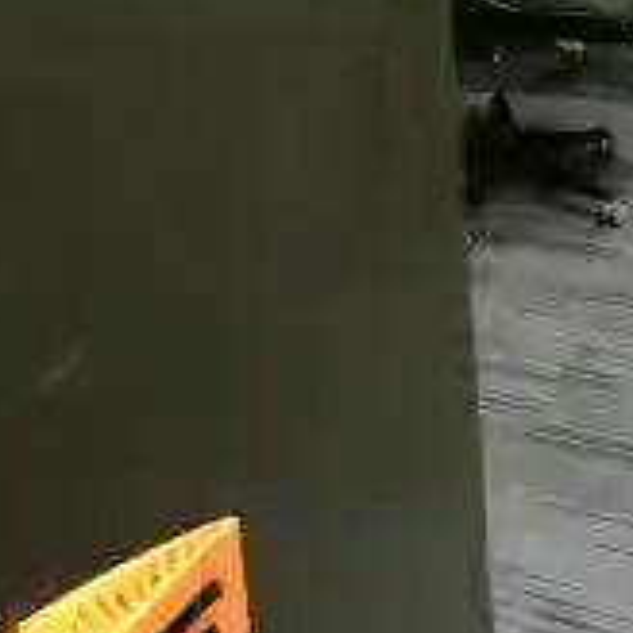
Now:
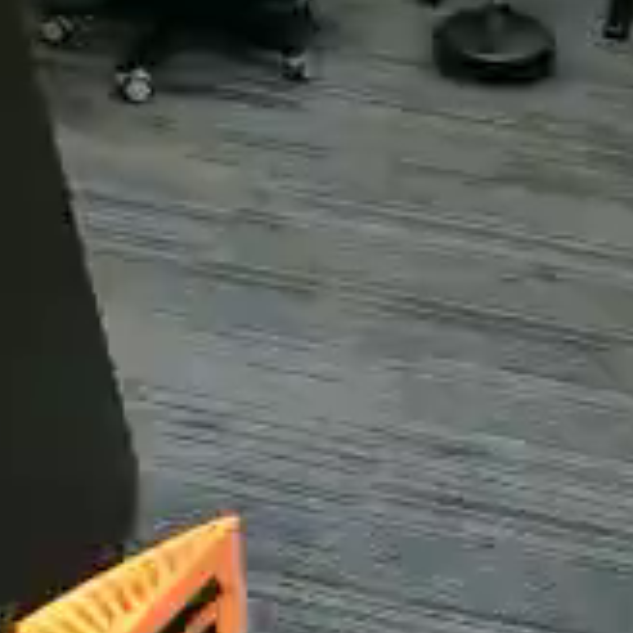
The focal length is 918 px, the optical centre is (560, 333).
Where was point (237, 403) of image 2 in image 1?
[589, 592]
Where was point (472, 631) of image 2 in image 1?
out of view
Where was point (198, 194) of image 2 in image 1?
[525, 350]
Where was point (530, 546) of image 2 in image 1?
out of view
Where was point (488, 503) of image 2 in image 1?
out of view
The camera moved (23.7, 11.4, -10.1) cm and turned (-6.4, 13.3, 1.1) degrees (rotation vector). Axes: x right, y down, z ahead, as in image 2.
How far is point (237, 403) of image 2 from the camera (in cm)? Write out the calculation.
Match in image 1: (589, 592)
Lens distortion: small
Corrected for the turn = (589, 592) rotated by (6.4, -13.3, -1.1) degrees = (379, 489)
Disparity in x = 379 - 237 = 142 px
Pixels from centre = 379 - 560 = -181 px
Depth = (focal length * move right - pixels from centre * move ahead) / disparity = (918 * 23.7 - (-181) * (-10.1)) / 142 = (21756.6 - 1828.1) / 142 = 19928.5 / 142 = 140.3 cm
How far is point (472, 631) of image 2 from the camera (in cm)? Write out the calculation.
Match in image 1: out of view, so can't triangulate
Estimated depth: about 115.9 cm
